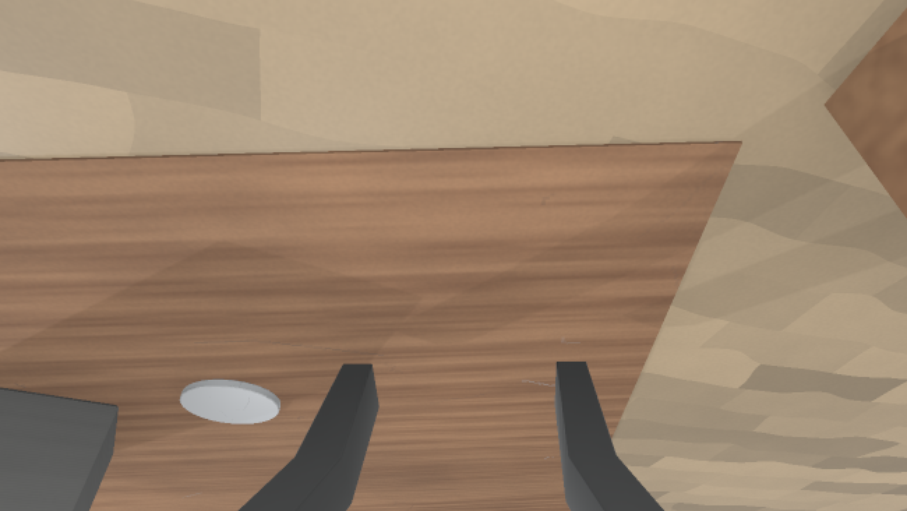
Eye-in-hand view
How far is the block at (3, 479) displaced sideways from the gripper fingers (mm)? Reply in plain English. Approximately 104 mm to the left.
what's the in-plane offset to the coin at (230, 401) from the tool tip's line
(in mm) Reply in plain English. Move the gripper 61 mm to the left and 15 mm down.
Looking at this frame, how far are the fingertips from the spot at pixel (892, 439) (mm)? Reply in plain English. Close to 163 mm.
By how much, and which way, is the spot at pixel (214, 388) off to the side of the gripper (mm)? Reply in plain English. Roughly 62 mm to the left for the spot at pixel (214, 388).
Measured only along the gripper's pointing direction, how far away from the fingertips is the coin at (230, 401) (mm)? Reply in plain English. Looks like 10 mm.
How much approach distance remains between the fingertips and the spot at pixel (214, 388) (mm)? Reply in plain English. About 8 mm, forward only.
